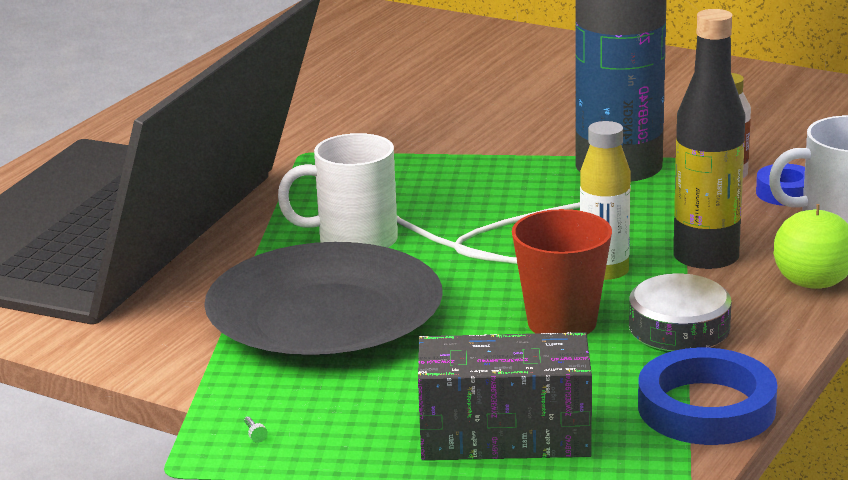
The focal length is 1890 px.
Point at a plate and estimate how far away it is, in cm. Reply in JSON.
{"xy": [323, 298], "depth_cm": 167.1}
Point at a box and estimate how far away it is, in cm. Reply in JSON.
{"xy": [505, 396], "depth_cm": 141.3}
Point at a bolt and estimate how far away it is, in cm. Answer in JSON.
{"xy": [256, 430], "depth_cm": 146.5}
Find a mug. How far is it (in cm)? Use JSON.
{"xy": [819, 168], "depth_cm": 174.4}
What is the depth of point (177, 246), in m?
1.76
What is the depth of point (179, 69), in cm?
220.1
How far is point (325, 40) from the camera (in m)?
2.27
